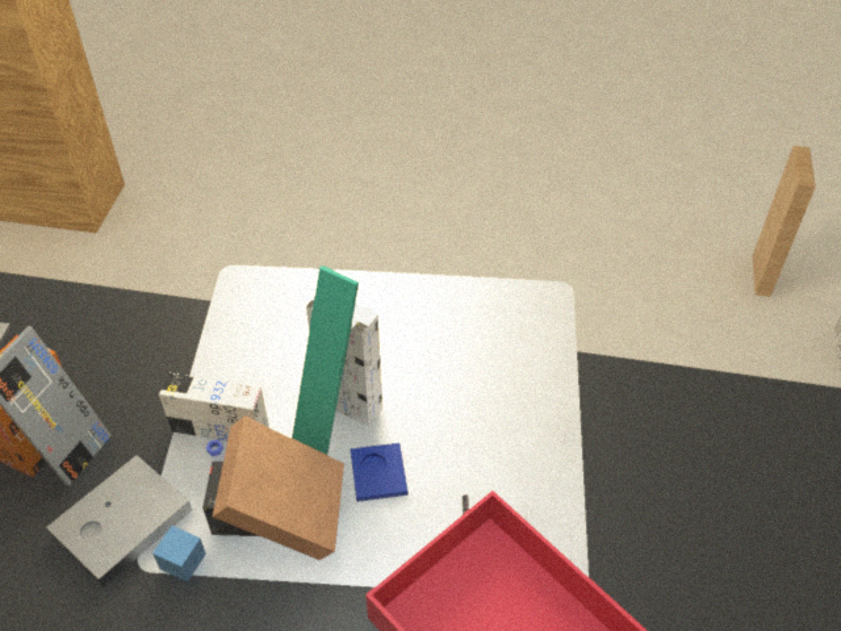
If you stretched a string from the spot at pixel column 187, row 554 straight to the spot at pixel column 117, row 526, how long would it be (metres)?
0.092 m.
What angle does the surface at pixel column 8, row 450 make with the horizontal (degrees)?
90°.
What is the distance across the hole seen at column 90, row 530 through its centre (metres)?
0.022 m.
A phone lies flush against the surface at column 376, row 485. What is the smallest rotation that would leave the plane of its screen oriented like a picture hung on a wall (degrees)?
90°.
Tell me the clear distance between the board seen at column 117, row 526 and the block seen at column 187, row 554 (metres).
0.018 m.
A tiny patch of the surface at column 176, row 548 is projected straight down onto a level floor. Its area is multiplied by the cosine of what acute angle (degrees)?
0°.
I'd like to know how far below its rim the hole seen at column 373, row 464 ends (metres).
0.005 m.
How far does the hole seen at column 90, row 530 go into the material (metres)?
0.005 m.
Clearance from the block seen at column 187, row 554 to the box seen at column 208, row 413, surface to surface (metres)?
0.131 m.
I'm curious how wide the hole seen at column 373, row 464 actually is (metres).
0.029 m.
